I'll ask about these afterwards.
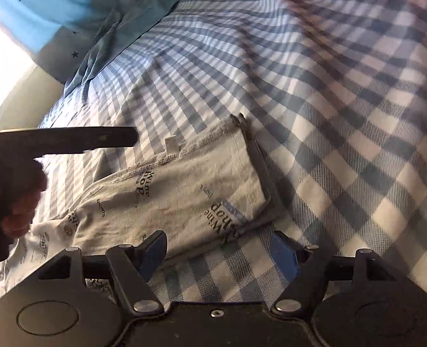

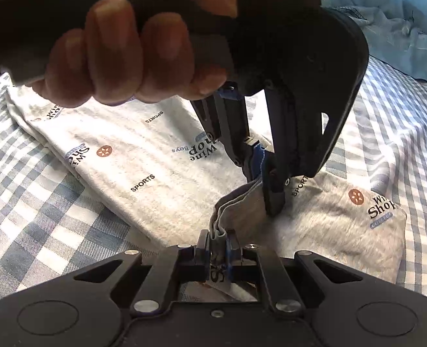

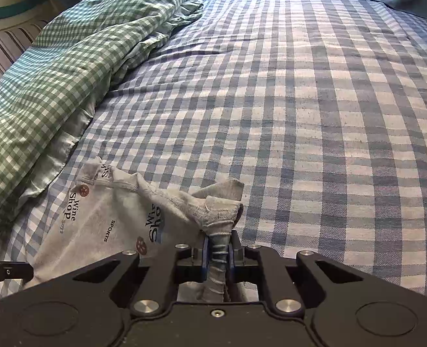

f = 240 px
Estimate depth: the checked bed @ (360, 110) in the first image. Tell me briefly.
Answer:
Roughly 172 mm from the viewpoint.
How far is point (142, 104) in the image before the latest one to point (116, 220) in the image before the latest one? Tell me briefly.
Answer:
roughly 159 mm
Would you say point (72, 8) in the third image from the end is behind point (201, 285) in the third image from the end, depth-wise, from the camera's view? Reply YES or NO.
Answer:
YES
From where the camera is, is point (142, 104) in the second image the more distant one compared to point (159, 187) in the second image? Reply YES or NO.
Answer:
YES
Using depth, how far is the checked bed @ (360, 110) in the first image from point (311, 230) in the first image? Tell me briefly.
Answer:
I'd say 112 mm.
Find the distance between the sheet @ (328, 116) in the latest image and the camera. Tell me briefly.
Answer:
That's 292 mm.
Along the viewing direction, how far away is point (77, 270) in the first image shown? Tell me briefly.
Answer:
Approximately 67 mm.
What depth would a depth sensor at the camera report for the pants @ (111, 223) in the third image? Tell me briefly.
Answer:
Roughly 224 mm from the viewpoint.
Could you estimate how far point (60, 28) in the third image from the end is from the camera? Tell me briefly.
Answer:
I'd say 887 mm.
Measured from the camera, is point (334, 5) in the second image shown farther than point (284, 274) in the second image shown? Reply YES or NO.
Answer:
YES
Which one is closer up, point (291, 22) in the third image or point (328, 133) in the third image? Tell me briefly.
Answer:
The nearer one is point (328, 133) in the third image.
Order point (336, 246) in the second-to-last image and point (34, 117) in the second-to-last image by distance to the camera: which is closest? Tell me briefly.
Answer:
Point (336, 246) in the second-to-last image is closer to the camera.
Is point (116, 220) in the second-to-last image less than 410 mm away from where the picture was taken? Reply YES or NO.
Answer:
YES
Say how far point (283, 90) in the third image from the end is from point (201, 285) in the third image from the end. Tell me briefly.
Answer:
Roughly 194 mm.
